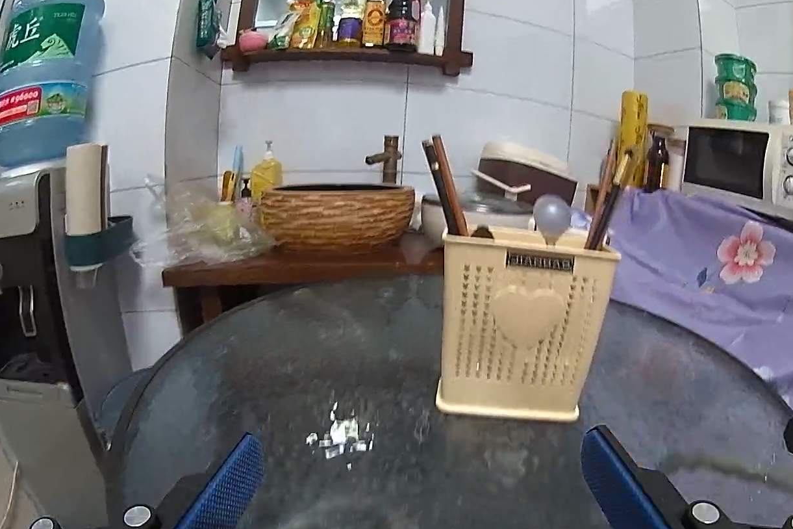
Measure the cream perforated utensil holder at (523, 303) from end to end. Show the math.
Physical span ≈ 17.0 cm
Opposite edges: (517, 417), (533, 231)
Span in the image = sqrt((533 - 517)^2 + (417 - 231)^2) = 187 px
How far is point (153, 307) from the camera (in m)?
0.807
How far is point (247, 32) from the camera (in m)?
0.857
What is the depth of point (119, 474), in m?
0.227
